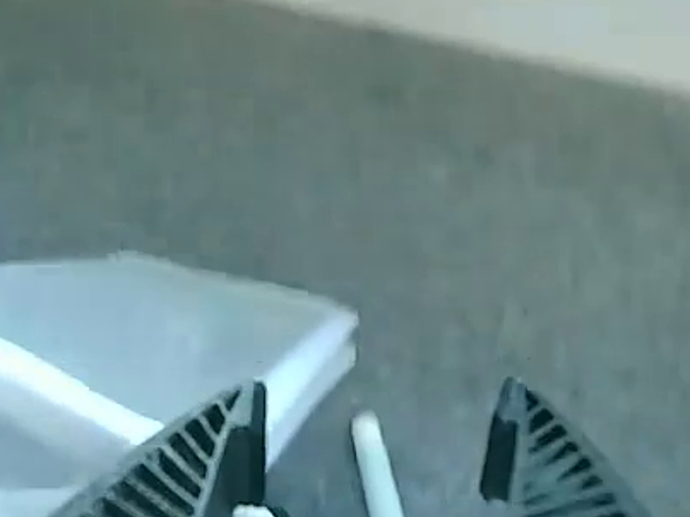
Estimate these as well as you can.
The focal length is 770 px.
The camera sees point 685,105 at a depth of 43.2 centimetres.
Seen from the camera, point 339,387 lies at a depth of 33.2 centimetres.
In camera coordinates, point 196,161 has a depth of 42.7 centimetres.
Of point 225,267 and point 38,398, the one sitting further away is point 225,267.
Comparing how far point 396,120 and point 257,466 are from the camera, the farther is point 396,120.
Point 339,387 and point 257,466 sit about 21.0 centimetres from each other.
